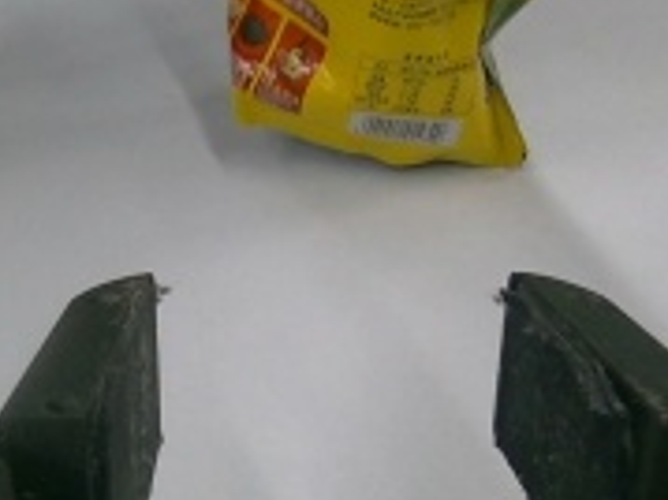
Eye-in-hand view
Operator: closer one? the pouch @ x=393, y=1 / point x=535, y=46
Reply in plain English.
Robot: Going with the pouch @ x=393, y=1.
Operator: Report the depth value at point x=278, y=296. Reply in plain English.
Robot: Approximately 24.5 centimeters.
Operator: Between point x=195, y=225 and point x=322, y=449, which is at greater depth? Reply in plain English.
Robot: The more distant is point x=195, y=225.
